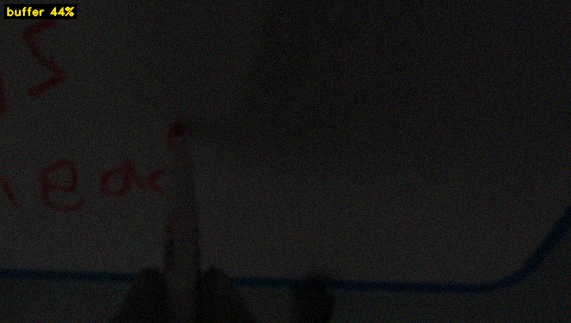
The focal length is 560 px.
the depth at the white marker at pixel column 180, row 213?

From where the picture was taken, the white marker at pixel column 180, row 213 is about 14 cm away.

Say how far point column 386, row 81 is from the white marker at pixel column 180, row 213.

From point column 386, row 81 to the white marker at pixel column 180, row 213 it is 7 cm.

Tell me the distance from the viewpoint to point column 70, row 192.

In this image, the depth of point column 70, row 192 is roughly 19 cm.

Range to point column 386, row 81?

Measured from the camera, point column 386, row 81 is 17 cm away.

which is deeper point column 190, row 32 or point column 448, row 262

When point column 190, row 32 and point column 448, row 262 are compared by camera distance, the farther is point column 448, row 262.

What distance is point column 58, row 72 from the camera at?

The camera is separated from point column 58, row 72 by 16 cm.

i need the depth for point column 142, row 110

The depth of point column 142, row 110 is 17 cm.

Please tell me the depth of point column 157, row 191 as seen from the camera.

Point column 157, row 191 sits 19 cm from the camera.

